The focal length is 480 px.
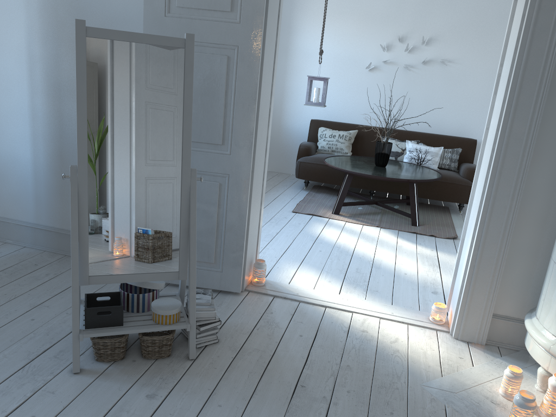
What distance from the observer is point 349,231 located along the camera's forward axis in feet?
15.2

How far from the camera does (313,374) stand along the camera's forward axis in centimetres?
231

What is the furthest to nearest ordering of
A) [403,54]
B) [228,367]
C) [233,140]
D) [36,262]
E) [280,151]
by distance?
[280,151] → [403,54] → [36,262] → [233,140] → [228,367]

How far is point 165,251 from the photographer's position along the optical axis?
2294 millimetres

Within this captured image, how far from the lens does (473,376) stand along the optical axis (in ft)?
7.99

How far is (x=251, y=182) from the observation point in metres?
2.91

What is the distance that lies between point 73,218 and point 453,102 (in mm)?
5373

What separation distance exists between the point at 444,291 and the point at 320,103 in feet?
8.74

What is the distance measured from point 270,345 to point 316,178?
3.60 metres

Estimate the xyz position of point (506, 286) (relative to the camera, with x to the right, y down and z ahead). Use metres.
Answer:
(1.28, 0.39, 2.69)

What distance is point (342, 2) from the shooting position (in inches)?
245

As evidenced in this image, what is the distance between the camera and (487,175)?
101 inches

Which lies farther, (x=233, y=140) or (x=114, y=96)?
(x=233, y=140)

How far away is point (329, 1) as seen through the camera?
20.6 feet

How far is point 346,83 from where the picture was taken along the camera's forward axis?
647 cm

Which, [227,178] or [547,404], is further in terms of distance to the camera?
[227,178]

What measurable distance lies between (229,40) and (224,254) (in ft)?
4.10

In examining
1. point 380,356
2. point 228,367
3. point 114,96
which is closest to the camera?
point 114,96

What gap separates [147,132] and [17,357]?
47.0 inches

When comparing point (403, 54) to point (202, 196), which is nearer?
point (202, 196)

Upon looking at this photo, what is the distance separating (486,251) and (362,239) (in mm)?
1824

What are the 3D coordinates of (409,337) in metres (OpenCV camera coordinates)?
(0.75, 0.69, 2.75)

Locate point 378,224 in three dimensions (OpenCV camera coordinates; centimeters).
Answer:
(102, 7, 489)
